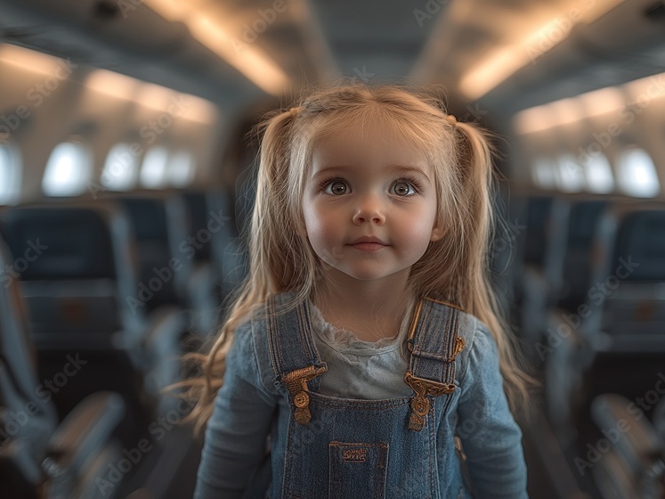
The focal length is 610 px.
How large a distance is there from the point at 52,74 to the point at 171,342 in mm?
1587

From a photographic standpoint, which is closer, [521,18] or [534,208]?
[521,18]

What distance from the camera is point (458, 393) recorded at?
102 centimetres

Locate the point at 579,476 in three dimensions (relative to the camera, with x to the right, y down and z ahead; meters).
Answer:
(1.21, 1.11, 2.90)

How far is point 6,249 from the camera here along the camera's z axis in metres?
1.62

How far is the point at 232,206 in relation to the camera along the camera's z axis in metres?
7.67

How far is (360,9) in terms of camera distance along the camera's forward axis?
4.13 metres

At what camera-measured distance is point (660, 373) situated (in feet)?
9.63

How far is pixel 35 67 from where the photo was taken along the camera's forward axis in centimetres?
235

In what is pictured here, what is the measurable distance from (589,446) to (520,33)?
10.0 ft

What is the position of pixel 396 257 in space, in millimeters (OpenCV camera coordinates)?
(95, 11, 893)

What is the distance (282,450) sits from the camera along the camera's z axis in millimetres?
1059

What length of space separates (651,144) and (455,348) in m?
3.49

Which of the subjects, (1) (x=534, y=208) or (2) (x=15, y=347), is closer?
(2) (x=15, y=347)

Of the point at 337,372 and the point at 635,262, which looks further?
the point at 635,262

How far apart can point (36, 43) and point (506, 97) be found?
5.18 m

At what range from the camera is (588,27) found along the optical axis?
3.19 metres

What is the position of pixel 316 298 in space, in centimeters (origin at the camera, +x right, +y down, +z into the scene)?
(-3, 9, 107)

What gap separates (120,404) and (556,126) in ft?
17.2

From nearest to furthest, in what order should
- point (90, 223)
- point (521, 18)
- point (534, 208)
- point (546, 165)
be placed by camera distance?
point (90, 223), point (521, 18), point (534, 208), point (546, 165)

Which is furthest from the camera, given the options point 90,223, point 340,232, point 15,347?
point 90,223

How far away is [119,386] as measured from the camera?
291 centimetres

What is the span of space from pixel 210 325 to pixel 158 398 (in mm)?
1321
